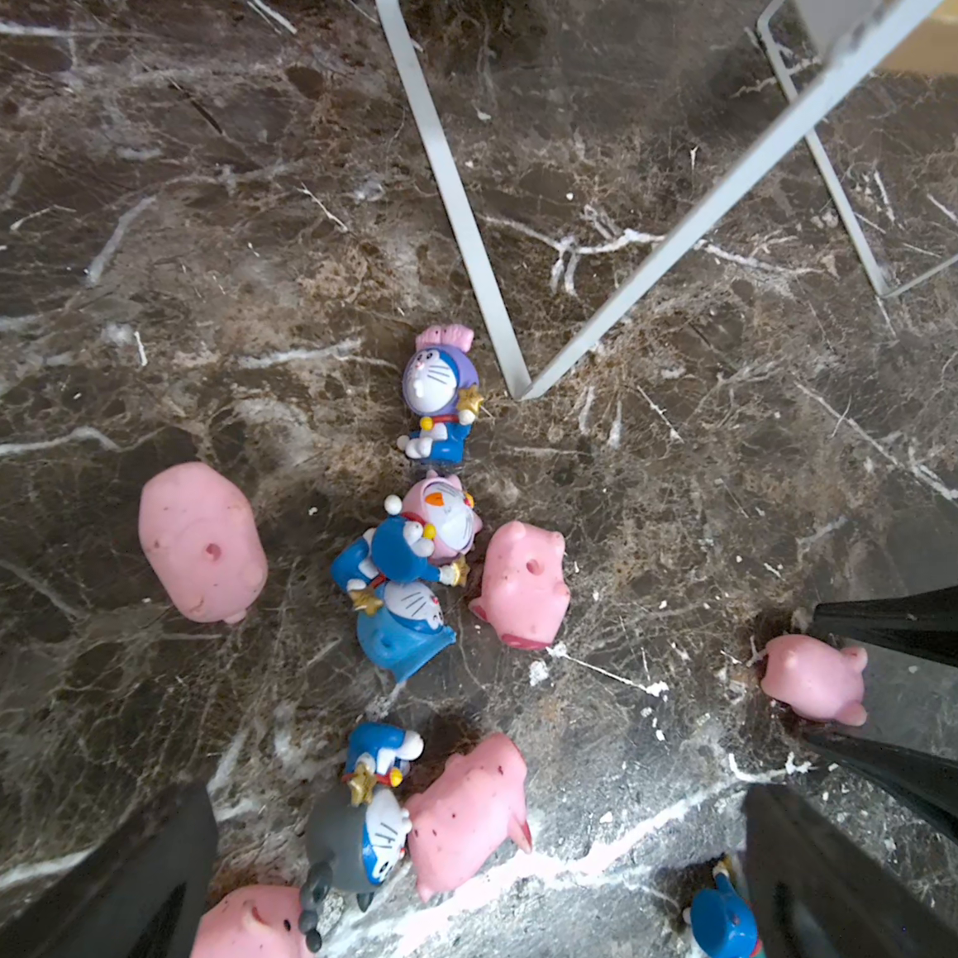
Depth estimate for the small glossy pink plastic pig @ (x=814, y=673), please.
Around 24.0 cm.
left/right distance from the fingertips to the small glossy pink plastic pig @ (x=814, y=673)
My estimate is 14.7 cm right.
